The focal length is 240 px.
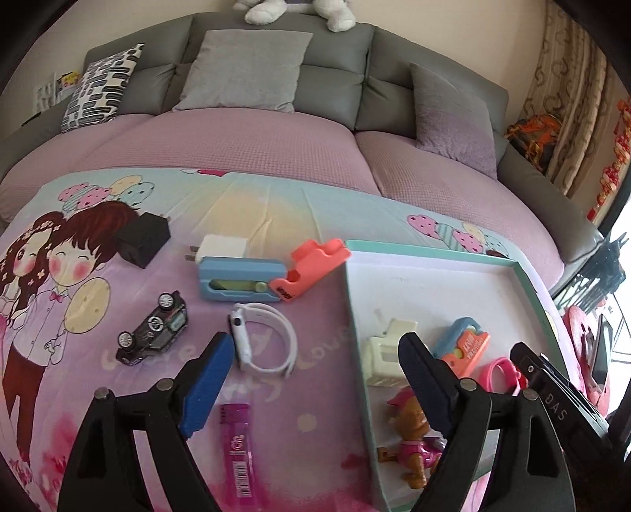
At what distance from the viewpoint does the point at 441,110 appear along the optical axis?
2.022 ft

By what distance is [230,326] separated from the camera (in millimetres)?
156

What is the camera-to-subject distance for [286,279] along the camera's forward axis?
197 mm

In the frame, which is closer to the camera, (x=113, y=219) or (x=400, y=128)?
(x=113, y=219)

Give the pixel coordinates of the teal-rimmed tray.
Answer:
[357,315]

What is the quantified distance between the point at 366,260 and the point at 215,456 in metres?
0.22

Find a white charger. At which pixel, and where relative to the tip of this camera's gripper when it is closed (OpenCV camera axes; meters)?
[221, 248], offset (-0.082, -0.055, 0.071)

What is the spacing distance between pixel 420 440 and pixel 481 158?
3.119 feet

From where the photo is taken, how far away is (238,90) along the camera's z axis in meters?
0.56

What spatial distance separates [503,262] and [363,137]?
66.3 cm

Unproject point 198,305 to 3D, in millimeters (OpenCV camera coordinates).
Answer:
(-98, 29, 187)

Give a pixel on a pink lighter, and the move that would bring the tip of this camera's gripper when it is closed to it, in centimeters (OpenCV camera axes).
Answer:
(237, 449), offset (-4.8, 7.8, -1.4)

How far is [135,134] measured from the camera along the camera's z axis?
1.387 feet

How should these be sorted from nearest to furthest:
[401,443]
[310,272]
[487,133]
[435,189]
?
[401,443] → [310,272] → [435,189] → [487,133]

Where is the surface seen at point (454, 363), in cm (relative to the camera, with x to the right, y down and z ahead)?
(11.5, 7.5, 16.4)

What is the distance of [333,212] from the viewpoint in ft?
0.99

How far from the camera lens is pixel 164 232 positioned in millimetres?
211

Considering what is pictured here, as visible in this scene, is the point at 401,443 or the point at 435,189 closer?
the point at 401,443

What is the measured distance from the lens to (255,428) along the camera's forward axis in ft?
0.44

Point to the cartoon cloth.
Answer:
(79, 284)

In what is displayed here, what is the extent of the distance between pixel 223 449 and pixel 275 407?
0.160ft

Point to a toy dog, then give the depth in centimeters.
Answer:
[414,441], 12.0 centimeters

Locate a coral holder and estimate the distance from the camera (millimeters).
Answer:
(314, 266), 193 millimeters
